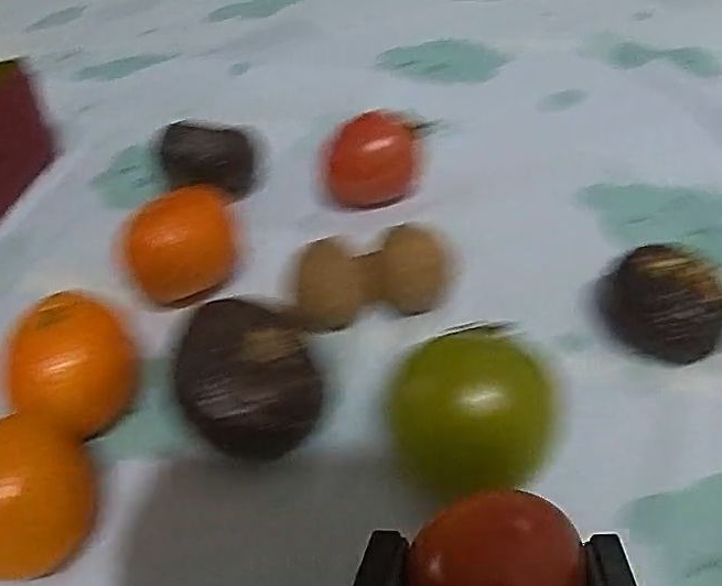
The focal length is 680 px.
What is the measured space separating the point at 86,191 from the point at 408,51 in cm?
17.2

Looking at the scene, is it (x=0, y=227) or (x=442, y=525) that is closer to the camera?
(x=442, y=525)

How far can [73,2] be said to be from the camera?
21.01 inches

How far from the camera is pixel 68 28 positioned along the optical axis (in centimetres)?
47.3

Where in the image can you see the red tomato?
[495,578]

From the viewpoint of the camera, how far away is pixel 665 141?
0.251 meters

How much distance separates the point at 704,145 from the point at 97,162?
0.261m

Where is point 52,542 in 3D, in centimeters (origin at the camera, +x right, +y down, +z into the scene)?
(-7.2, 5.2, 13.4)

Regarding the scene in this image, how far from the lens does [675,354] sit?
16.3 centimetres

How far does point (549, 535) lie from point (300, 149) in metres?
0.204

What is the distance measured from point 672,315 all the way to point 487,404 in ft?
0.212

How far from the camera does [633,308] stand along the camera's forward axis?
0.549 feet

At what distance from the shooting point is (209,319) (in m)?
0.161

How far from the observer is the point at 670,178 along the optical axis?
0.231m

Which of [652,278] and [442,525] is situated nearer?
[442,525]

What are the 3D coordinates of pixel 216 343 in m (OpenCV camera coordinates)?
(-0.034, 0.011, 0.156)

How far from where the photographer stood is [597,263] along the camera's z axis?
20.0cm

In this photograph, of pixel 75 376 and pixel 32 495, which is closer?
pixel 32 495
